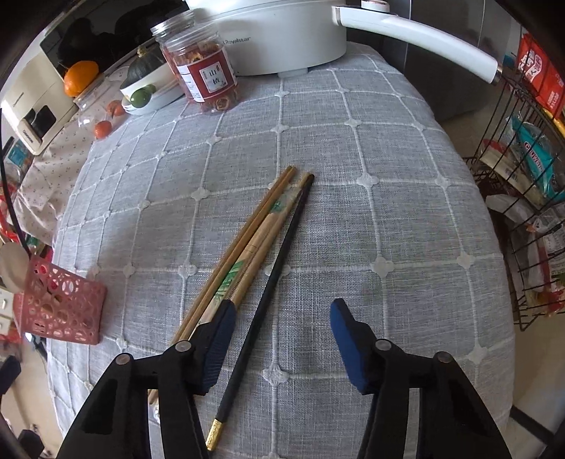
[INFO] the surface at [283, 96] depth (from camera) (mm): 212
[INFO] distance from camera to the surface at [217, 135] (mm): 207
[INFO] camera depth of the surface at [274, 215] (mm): 156
